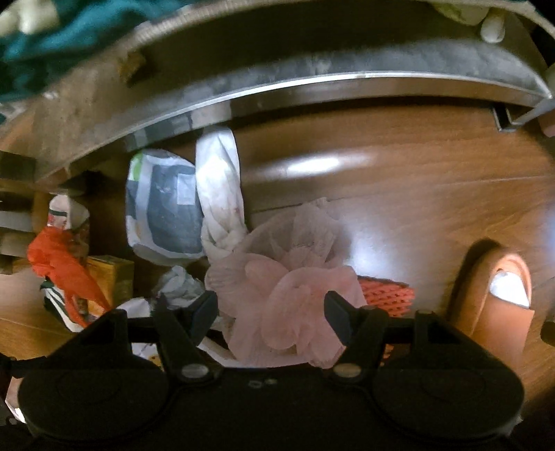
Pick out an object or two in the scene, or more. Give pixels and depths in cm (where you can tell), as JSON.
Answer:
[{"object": "knotted white bag", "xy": [222, 197], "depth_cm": 23.9}, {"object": "crumpled pink plastic bag", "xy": [284, 277]}, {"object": "orange slipper", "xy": [493, 295]}, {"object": "grey packet", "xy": [163, 211], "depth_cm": 24.3}, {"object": "metal bed frame rail", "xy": [312, 86], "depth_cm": 15.1}]

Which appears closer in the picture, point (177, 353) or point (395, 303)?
point (177, 353)

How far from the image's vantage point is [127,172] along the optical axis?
290mm

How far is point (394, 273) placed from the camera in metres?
0.242

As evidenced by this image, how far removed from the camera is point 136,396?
0.138 feet

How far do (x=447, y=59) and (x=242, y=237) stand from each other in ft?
0.771

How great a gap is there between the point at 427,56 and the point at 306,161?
15.7 centimetres

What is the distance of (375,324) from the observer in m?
0.078

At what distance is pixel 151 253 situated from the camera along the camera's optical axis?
0.225 metres

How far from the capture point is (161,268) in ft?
0.928

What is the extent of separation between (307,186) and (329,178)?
24 millimetres

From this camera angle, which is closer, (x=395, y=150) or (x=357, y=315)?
(x=357, y=315)

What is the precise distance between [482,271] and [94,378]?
294mm

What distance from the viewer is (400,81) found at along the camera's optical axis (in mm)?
141

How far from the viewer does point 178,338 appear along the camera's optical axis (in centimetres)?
6.9

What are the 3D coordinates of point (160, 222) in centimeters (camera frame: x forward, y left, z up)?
(23.7, 11.1, 1.4)

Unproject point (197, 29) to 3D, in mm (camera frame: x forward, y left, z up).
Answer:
(147, 59, 161)
